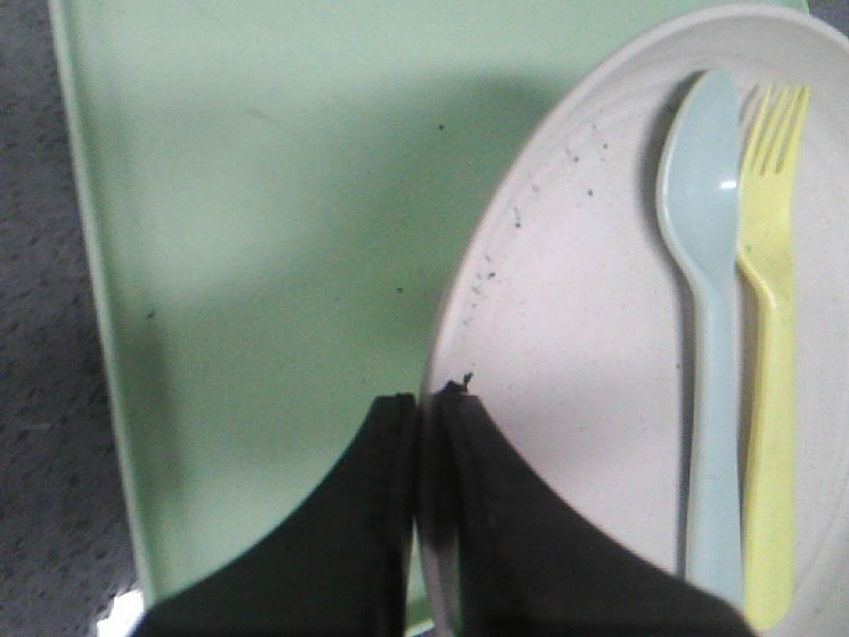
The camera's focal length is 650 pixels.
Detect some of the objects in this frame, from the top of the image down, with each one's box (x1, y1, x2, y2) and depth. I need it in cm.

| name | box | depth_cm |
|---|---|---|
| green tray | [52, 0, 716, 604] | 23.4 |
| light blue spoon | [657, 70, 743, 609] | 17.8 |
| yellow fork | [738, 88, 809, 629] | 18.8 |

